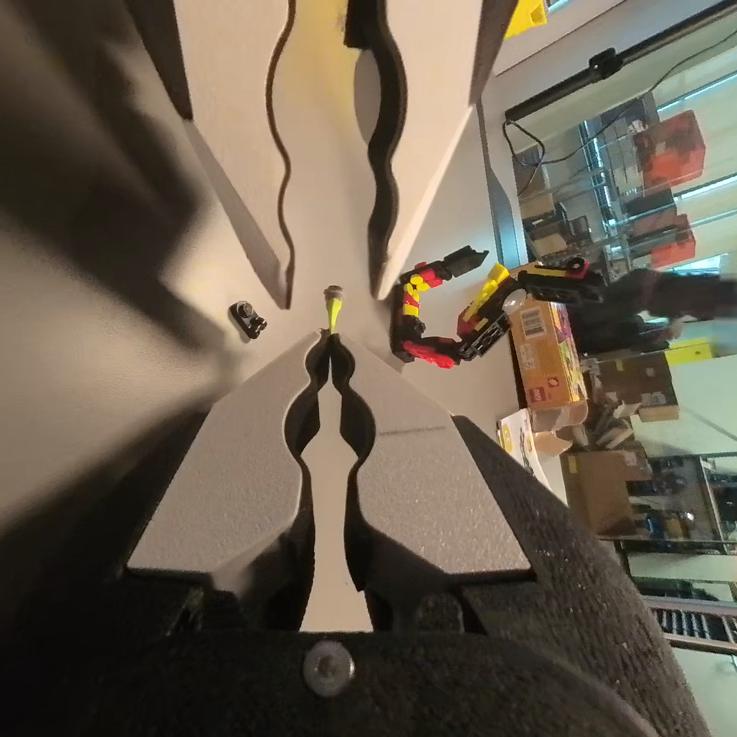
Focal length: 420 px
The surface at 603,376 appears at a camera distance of 3.75 meters.
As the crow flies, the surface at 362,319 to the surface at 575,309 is 4.19 meters.
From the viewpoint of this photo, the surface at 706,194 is 4.86 meters away.
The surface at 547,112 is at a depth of 3.25 meters.
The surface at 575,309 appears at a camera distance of 3.98 meters.
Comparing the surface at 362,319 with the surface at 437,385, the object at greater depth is the surface at 437,385.
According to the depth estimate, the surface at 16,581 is 0.09 meters from the camera.
